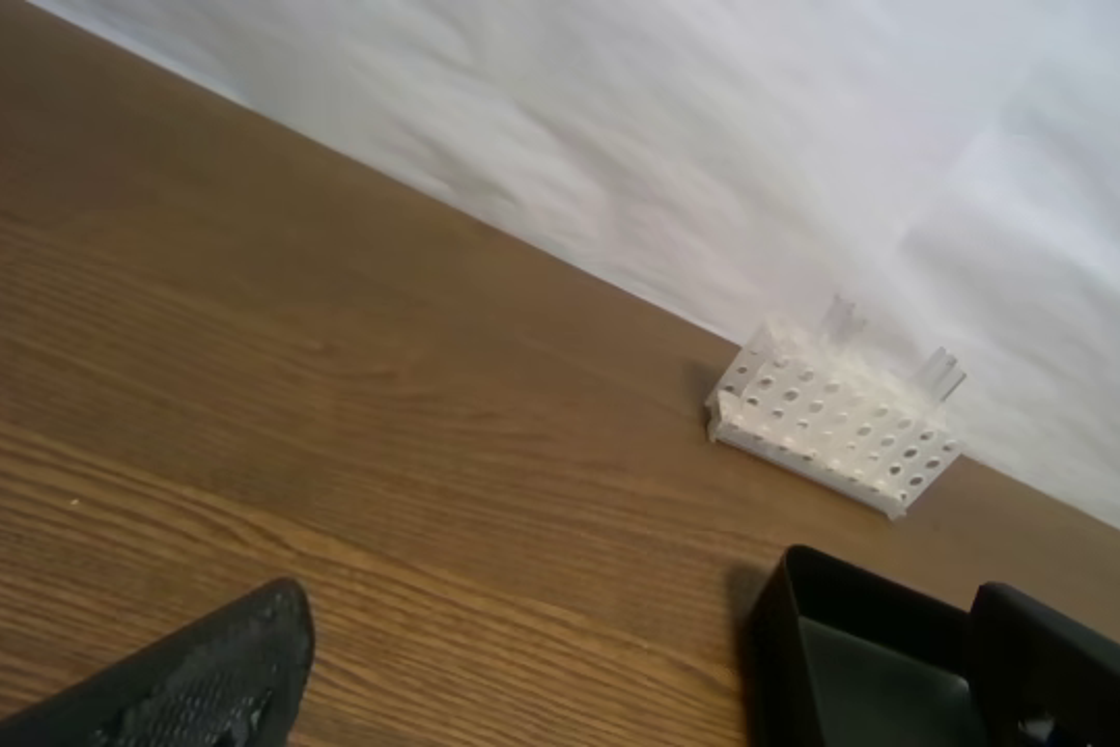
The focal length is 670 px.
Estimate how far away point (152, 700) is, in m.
0.069
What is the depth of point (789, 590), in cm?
33.2
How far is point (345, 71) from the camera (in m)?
0.557
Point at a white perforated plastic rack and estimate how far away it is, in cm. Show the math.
Position in the image: (843, 422)
Edges: (739, 353), (958, 448)
Size in the image = √((958 - 739)² + (448 - 353)²) = 239 px
Real size ≈ 18.6 cm
Depth = focal length · real size / size in the image = 670 · 18.6 / 239 = 52.1 cm
